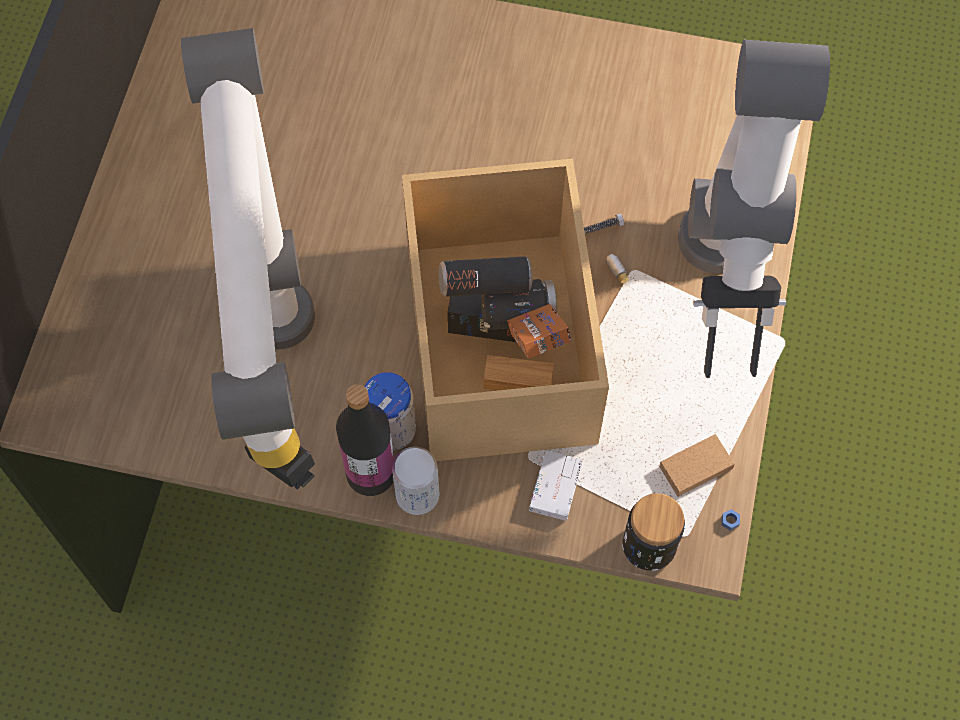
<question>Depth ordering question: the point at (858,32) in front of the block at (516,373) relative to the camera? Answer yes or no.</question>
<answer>no</answer>
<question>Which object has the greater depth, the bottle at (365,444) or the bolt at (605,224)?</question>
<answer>the bolt</answer>
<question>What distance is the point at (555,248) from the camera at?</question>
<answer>8.4 feet</answer>
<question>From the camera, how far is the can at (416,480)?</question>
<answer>7.5 feet</answer>
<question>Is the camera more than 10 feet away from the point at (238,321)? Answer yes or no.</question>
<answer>no</answer>
